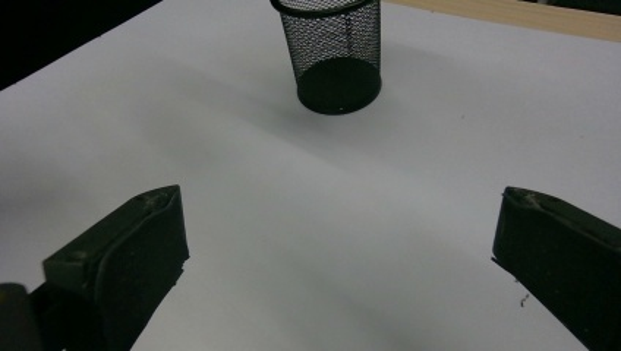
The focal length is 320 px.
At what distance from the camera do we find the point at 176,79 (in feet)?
1.214

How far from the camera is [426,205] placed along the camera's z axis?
22.3cm

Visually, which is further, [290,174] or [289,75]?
[289,75]

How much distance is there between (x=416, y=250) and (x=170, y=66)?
0.353m

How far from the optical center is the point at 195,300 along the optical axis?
0.210m

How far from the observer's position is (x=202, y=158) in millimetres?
287

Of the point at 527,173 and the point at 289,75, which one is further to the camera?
the point at 289,75

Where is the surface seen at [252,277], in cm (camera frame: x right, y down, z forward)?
(-3.8, 6.9, 21.3)

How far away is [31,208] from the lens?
0.285 m

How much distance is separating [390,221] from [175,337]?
0.158m

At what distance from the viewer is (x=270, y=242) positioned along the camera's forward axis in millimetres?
226

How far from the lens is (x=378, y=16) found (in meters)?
0.241

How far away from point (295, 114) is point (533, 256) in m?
0.248

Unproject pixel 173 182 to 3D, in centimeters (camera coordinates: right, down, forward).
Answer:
(-11.8, 0.6, 27.6)

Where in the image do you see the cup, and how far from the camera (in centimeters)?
[336, 56], 24.6 centimeters

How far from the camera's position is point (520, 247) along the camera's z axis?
0.258 ft

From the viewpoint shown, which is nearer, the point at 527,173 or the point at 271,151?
the point at 527,173

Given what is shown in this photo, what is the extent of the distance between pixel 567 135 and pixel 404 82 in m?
0.136
